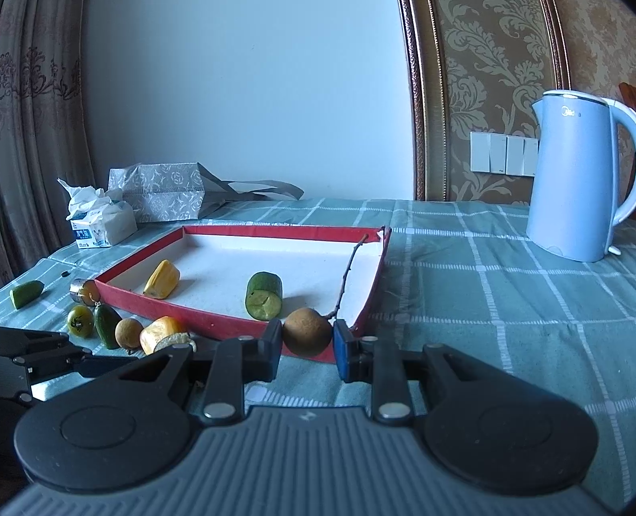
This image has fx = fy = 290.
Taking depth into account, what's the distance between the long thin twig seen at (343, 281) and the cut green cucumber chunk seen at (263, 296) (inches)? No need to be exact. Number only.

4

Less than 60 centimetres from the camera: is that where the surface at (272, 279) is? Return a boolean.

True

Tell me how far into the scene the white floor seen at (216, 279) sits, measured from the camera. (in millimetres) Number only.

341

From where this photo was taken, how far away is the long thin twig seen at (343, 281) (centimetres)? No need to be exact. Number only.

31

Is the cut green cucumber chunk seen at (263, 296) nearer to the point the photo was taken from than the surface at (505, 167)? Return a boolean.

True

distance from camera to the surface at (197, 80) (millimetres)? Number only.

746

